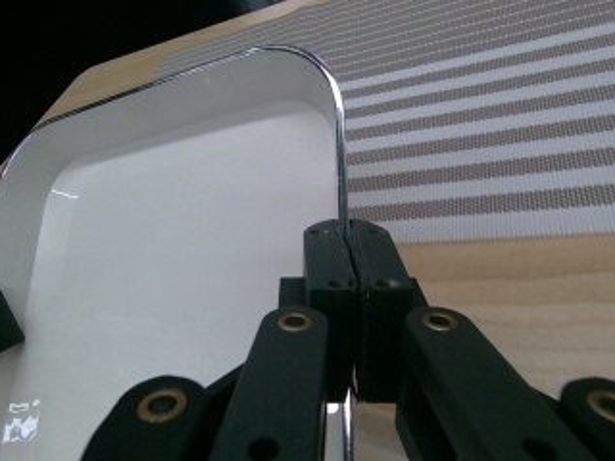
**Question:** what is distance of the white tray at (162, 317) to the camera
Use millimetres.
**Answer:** ~140 mm

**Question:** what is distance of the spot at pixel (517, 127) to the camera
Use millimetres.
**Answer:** ~223 mm

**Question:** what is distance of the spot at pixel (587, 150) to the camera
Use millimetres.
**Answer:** ~198 mm

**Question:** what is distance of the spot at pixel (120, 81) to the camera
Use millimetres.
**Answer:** ~513 mm

